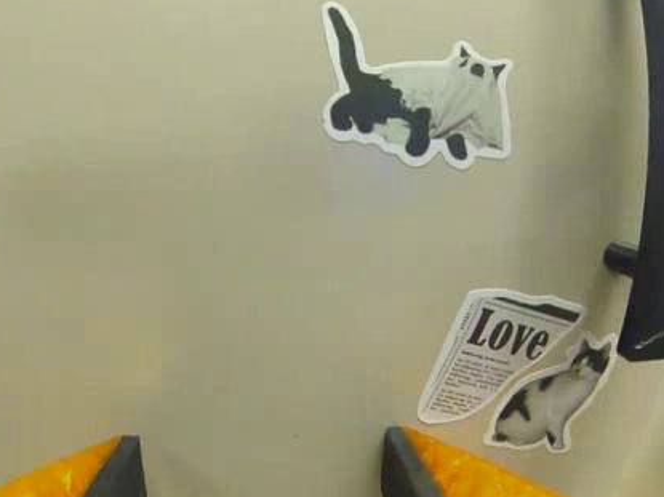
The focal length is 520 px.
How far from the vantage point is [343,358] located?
0.526ft

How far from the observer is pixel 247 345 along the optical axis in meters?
0.153

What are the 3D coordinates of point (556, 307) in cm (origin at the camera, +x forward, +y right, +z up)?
(17.3, 8.2, -2.5)

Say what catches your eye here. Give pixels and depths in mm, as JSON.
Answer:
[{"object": "cat sticker", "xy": [421, 99], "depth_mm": 147}]

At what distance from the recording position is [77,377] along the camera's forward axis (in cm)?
14.6

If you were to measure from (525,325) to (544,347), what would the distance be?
0.052 feet

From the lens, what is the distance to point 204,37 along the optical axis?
131mm

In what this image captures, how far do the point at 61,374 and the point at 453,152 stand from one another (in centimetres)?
14.8

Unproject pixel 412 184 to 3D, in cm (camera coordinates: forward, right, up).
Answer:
(15.2, 2.4, 2.1)

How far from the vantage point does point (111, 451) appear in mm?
133

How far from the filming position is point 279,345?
0.509 feet

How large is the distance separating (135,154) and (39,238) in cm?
4.2

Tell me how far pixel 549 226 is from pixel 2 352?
7.43 inches

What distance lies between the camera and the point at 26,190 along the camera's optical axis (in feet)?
0.427

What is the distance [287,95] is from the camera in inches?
5.48

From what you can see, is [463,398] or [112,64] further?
[463,398]
